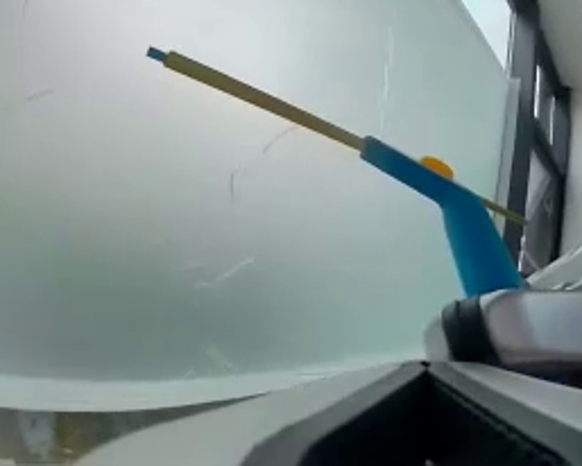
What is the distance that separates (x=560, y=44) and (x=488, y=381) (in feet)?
7.56

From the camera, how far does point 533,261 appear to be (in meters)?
1.46

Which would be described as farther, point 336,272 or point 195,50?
point 336,272

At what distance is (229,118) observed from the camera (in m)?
0.59

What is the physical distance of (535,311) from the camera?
0.09 metres

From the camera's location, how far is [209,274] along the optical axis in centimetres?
60.7

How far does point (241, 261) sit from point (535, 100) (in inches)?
61.25

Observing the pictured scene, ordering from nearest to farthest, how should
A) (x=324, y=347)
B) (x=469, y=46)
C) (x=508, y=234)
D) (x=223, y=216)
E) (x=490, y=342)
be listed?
(x=490, y=342)
(x=223, y=216)
(x=324, y=347)
(x=469, y=46)
(x=508, y=234)

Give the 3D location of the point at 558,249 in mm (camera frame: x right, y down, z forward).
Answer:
(1643, 152, 1697)

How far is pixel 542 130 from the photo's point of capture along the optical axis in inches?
53.39

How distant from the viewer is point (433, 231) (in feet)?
3.24

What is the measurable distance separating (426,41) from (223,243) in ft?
2.71

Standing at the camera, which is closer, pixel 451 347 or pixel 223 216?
pixel 451 347

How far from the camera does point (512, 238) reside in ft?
3.95

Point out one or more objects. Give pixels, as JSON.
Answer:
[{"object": "window glass", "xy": [103, 202]}]

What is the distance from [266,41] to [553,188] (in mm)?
1903

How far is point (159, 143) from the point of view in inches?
21.11

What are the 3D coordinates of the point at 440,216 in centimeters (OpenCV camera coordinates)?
(46.1, -4.8, 99.6)
